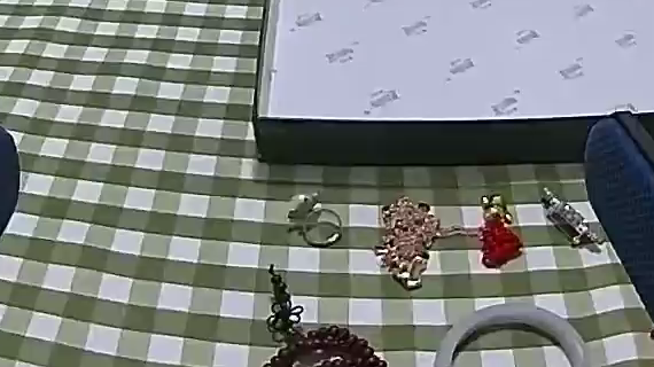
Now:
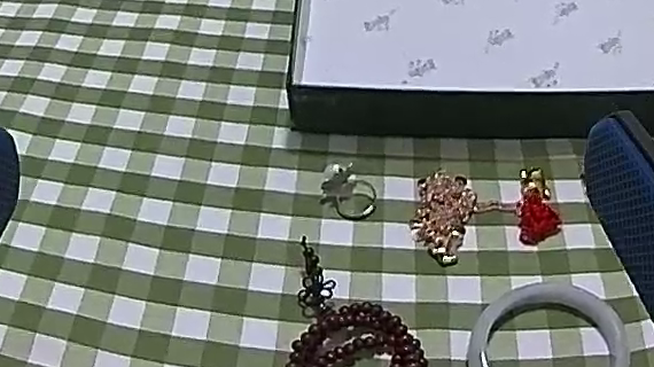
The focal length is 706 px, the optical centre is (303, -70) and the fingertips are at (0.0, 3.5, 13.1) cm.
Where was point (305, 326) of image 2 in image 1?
[275, 350]
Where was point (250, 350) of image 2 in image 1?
out of view
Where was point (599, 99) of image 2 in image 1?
[560, 125]
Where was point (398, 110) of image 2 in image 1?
[362, 140]
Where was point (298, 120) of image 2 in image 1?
[265, 152]
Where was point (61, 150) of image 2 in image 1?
[35, 184]
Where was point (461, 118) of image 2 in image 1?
[424, 147]
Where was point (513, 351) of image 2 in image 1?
out of view
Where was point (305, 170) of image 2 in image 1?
[272, 200]
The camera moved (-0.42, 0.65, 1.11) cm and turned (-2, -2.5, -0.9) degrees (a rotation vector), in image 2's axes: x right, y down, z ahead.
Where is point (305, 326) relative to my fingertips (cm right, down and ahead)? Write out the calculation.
In image 1: (275, 350)
Lens distortion: too large to triangulate
Depth: about 26.3 cm
Right of the camera: about 0.1 cm
Down from the camera: about 16.6 cm
From the fingertips = (right, down, depth) - fingertips = (0.1, 16.6, 26.3) - (0.0, 3.5, 13.1) = (0.1, 13.1, 13.2) cm
Between the fingers? no
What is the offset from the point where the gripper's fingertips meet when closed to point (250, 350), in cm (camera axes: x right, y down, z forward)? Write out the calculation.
In image 1: out of view, so can't triangulate
Depth: about 25.2 cm
Right of the camera: about -2.2 cm
Down from the camera: about 17.2 cm
From the fingertips = (right, down, depth) - fingertips = (-2.2, 17.2, 25.2) - (0.0, 3.5, 13.1) = (-2.2, 13.7, 12.1) cm
Between the fingers? no
